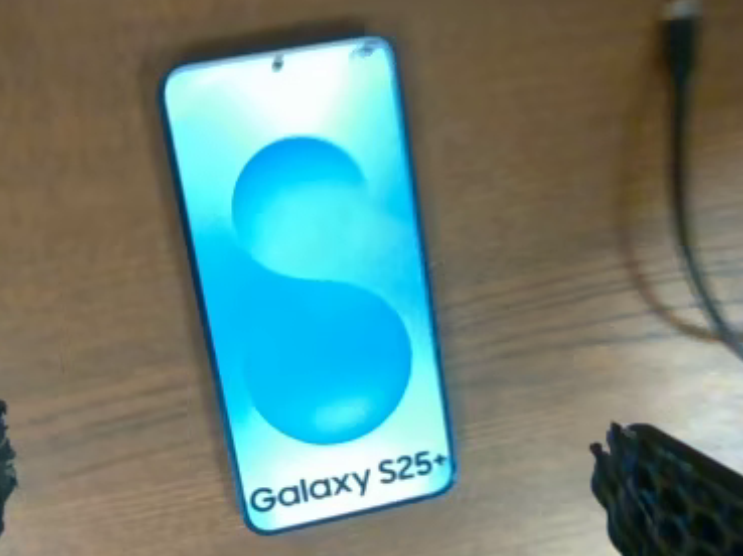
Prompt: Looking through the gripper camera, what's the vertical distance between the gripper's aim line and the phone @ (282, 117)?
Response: 0.4 in up

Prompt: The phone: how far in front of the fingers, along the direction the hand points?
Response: About 5.1 in

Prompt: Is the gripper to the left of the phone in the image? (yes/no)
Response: No

